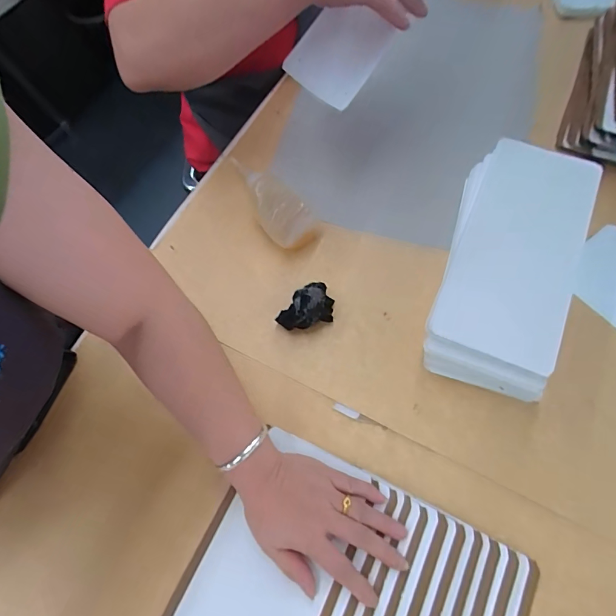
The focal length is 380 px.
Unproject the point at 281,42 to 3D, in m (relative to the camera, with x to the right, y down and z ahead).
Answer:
(-0.039, -0.393, 0.557)

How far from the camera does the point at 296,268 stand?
1.621 ft

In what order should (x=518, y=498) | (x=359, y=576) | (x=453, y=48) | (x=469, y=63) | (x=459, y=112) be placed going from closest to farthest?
(x=359, y=576) < (x=518, y=498) < (x=453, y=48) < (x=469, y=63) < (x=459, y=112)

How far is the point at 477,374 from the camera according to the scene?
1.324ft

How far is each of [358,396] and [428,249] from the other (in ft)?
0.70

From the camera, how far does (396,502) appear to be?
374mm

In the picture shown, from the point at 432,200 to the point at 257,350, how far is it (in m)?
0.88

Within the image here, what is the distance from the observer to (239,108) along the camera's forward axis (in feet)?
2.19

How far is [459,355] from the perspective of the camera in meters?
0.40

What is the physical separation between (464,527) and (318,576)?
0.15 meters

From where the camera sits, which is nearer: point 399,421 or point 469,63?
point 399,421

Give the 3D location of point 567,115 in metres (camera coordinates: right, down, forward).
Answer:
(0.384, -0.285, 0.557)

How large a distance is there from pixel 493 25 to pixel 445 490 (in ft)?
2.33

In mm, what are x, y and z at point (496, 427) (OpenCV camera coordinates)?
(204, 130, 408)

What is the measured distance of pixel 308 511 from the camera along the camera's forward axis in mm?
353

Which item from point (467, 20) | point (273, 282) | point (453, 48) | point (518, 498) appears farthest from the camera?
point (453, 48)

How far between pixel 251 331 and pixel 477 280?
1.133 feet

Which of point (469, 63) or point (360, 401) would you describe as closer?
point (360, 401)

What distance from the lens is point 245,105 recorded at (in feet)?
2.15

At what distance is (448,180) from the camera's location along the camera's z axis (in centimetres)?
106.1

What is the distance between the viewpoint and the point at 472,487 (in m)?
0.39

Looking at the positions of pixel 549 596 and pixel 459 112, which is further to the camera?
pixel 459 112

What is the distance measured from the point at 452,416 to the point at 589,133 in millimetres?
413
